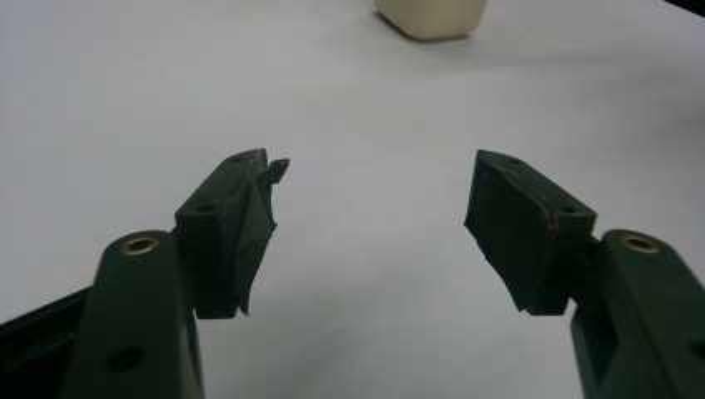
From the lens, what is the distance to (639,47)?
0.383 metres

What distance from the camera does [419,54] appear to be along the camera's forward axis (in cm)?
29.8

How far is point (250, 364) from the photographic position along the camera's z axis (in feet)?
0.401

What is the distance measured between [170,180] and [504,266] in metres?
0.151

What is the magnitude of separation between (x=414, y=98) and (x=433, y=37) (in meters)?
0.092

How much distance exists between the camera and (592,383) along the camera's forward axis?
0.068 metres

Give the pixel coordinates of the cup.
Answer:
(431,15)

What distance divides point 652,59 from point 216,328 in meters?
0.468

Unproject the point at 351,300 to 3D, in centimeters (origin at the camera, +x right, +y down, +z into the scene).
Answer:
(0.0, 4.0, 14.4)

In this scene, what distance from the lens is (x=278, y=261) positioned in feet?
0.494

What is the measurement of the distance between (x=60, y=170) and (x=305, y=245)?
12.0 cm

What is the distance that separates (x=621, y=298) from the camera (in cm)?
6.2

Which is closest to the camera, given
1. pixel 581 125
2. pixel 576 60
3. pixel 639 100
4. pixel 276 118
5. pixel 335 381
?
pixel 335 381

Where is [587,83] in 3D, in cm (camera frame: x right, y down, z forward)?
(20.1, -9.9, 30.7)

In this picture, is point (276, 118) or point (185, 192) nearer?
point (185, 192)

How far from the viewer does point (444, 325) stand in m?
0.142

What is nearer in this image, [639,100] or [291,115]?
[291,115]

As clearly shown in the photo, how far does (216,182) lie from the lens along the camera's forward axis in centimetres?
8.8
